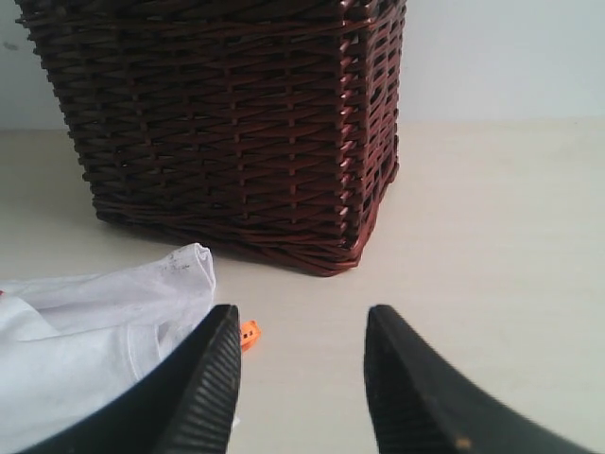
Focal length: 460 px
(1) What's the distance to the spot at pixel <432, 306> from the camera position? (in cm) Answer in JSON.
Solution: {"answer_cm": 37.1}
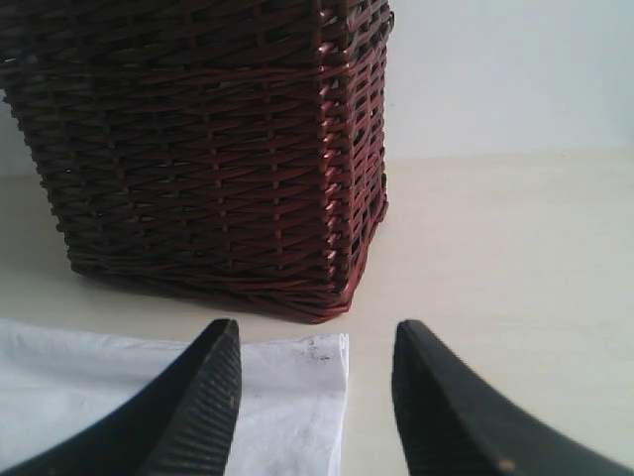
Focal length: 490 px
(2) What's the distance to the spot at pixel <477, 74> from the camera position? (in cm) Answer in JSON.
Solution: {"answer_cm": 62.8}
